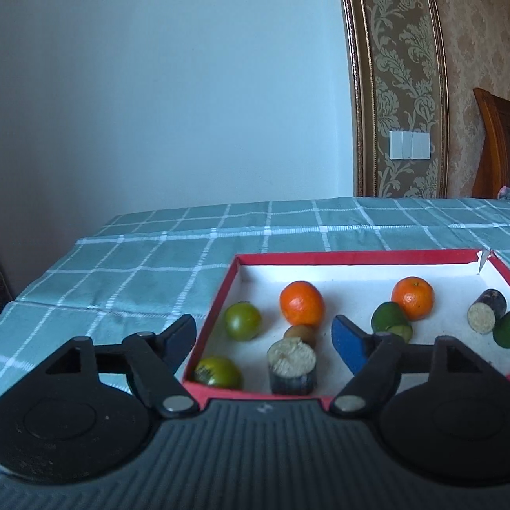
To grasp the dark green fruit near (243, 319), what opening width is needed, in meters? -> about 0.031 m
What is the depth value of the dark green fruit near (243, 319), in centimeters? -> about 23.9 cm
